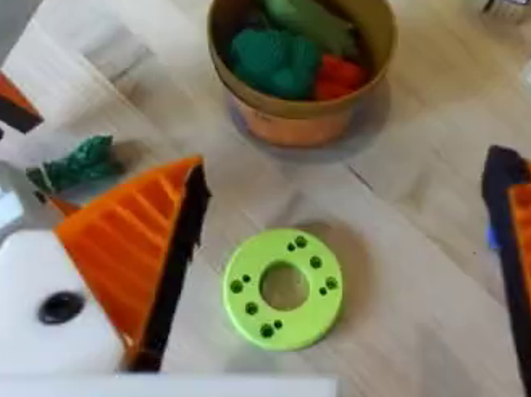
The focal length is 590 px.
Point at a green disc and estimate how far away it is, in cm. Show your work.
Pixel: (283, 288)
Opposite edges: (283, 229), (283, 349)
Span in the image = 349 - 229 = 120 px
Actual span ≈ 8.9 cm
Distance = focal length · actual span / span in the image = 590 · 8.9 / 120 = 43.8 cm
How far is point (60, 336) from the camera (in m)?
0.109
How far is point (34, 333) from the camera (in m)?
0.109
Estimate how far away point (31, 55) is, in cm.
52.9
